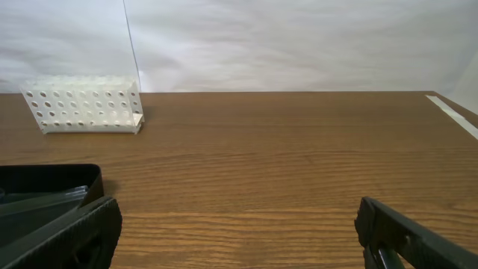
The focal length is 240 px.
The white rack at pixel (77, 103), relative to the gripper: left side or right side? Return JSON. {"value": "left"}
